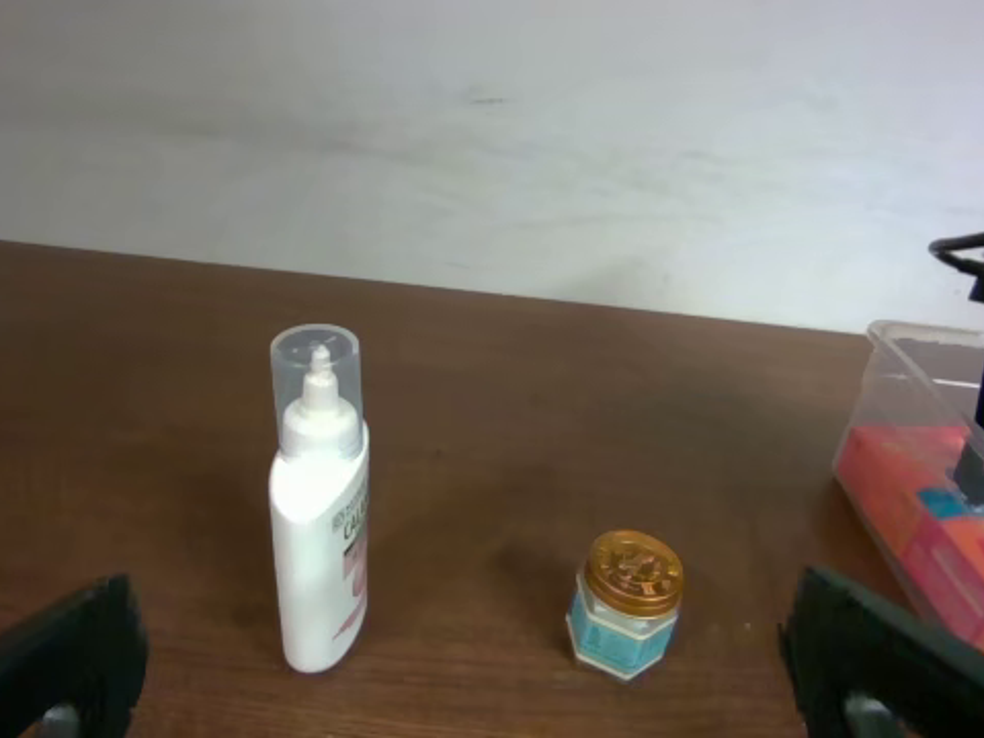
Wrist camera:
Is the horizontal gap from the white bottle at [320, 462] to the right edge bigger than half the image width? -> yes
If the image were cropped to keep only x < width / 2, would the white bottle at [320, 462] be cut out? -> no
